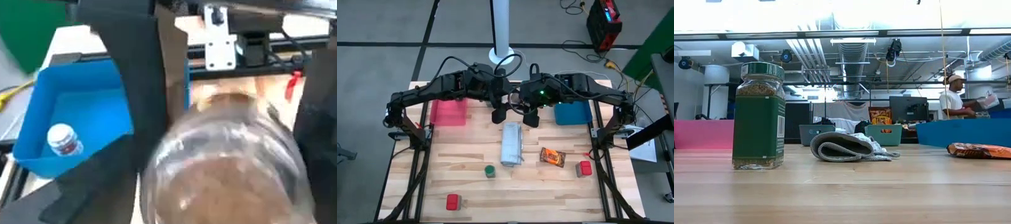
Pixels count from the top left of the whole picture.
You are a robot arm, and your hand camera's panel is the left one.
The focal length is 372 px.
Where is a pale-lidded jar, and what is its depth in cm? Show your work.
Location: (62, 141)
Edges: (51, 147), (76, 133)
Size in the image = √((76 - 51)² + (147 - 133)²) = 29 px
True size ≈ 4.0 cm
Distance from the camera = focal length · true size / size in the image = 372 · 4.0 / 29 = 51.3 cm
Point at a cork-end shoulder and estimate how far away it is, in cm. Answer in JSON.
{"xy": [160, 201], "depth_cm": 8.6}
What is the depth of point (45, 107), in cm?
62.1
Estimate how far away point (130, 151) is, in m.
0.093
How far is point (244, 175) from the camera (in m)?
0.084
